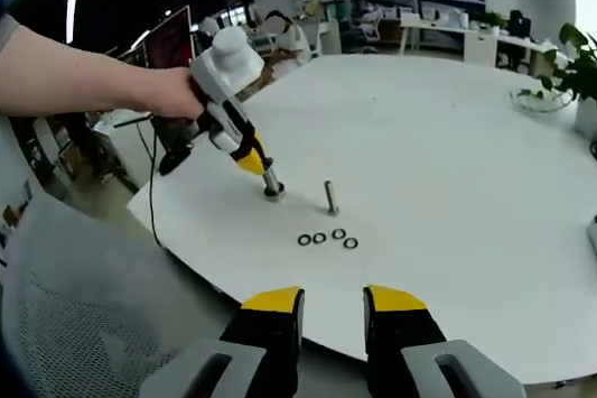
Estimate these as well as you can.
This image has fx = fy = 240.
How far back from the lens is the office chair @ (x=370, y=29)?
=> 3831 mm.
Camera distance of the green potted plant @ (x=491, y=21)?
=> 1961 mm.
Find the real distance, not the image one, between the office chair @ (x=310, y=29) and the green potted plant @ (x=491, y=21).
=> 2788 mm.
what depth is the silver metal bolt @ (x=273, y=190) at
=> 385 mm.
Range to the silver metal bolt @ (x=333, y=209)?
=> 347 mm.
